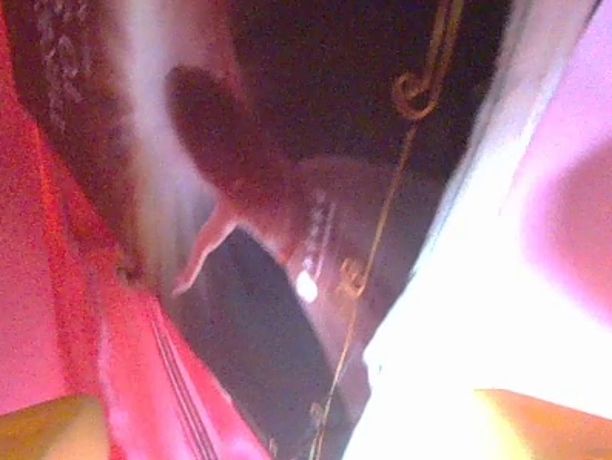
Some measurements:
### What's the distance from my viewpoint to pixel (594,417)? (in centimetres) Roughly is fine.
8 centimetres

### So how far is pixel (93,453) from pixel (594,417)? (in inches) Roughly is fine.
3 inches

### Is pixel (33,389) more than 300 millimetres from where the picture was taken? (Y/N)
N

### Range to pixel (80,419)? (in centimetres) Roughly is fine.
8 centimetres

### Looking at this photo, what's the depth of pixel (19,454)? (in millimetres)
70 millimetres

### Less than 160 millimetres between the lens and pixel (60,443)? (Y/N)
Y

